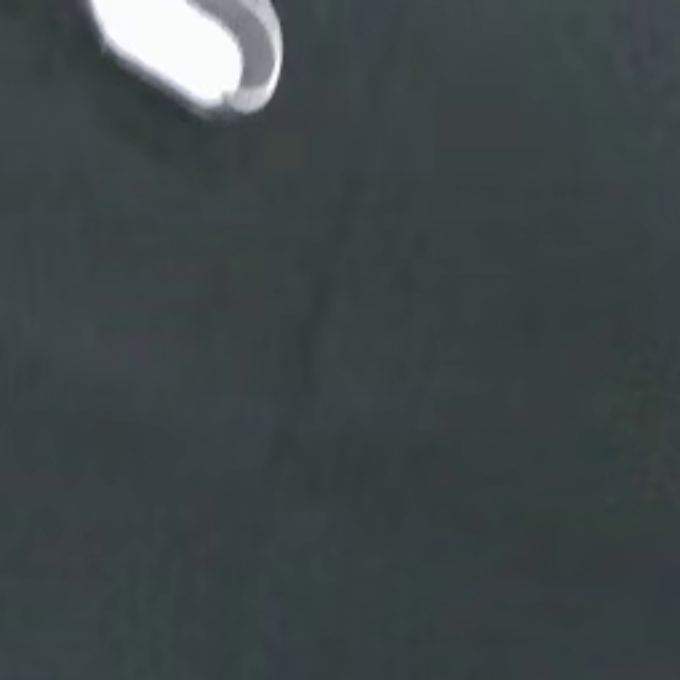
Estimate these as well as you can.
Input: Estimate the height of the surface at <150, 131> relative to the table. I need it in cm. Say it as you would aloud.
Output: zero centimetres
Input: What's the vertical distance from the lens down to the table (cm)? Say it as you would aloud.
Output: thirty-six centimetres
